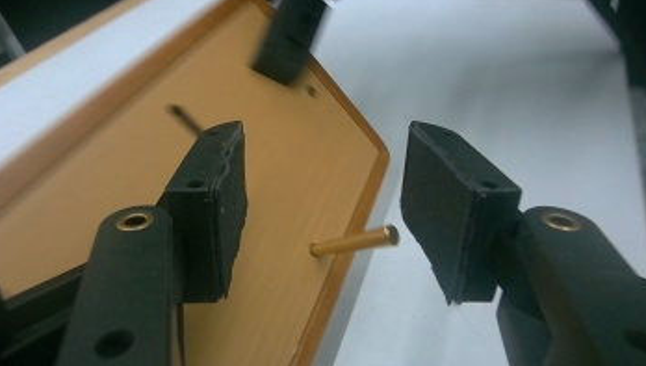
- Range to the brass pin at (353,240)? Reply in plain English.
- 15 cm from the camera.
- depth of the spot at (509,12)
Reply in plain English.
- Its depth is about 38 cm.
- Estimate the camera's range to the spot at (479,140). Reply in plain English.
- It's about 26 cm away.
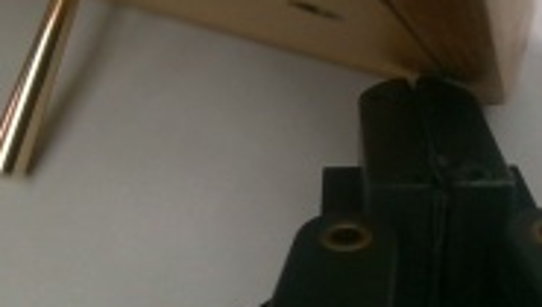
- Range to the peg at (39,77)? Reply in plain English.
- 14 cm from the camera.
- depth of the spot at (244,214)
Reply in plain English.
- Its depth is about 12 cm.
- Estimate the camera's range to the spot at (7,97). Reply in plain English.
- It's about 15 cm away.
